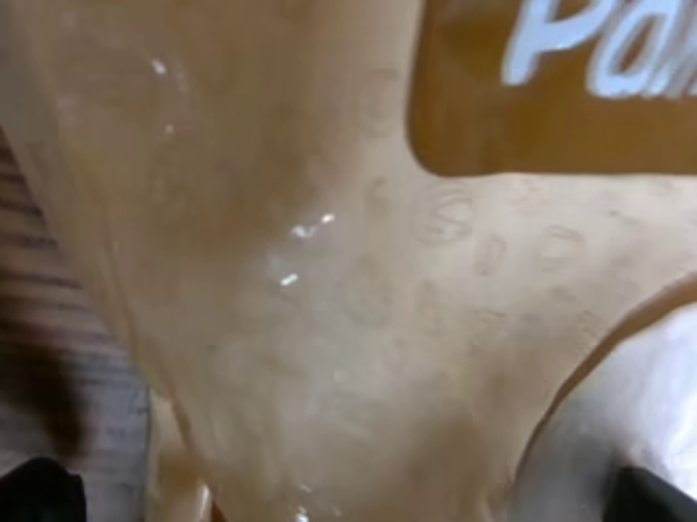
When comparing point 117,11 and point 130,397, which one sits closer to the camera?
point 117,11

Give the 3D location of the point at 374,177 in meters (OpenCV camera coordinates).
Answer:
(0.003, -0.010, 0.082)

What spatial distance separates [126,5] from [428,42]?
3.2cm

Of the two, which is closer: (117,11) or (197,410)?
(117,11)

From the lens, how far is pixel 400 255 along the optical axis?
8.6cm

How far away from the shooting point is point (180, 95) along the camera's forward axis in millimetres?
73

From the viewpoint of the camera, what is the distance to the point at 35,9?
0.067 meters

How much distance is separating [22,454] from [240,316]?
0.136 feet

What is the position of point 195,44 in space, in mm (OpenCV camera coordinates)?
(-16, -22, 71)

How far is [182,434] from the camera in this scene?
9.1 centimetres

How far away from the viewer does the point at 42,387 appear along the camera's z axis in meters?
0.093

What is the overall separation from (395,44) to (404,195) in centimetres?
1.8

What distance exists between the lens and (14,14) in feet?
0.220

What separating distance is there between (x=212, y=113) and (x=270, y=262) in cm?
1.9

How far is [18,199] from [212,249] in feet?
0.076

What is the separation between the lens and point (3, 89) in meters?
0.072

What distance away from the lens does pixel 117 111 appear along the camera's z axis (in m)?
0.072

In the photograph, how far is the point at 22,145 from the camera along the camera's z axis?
0.076 m

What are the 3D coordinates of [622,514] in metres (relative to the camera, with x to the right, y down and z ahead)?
(0.035, 0.033, 0.090)
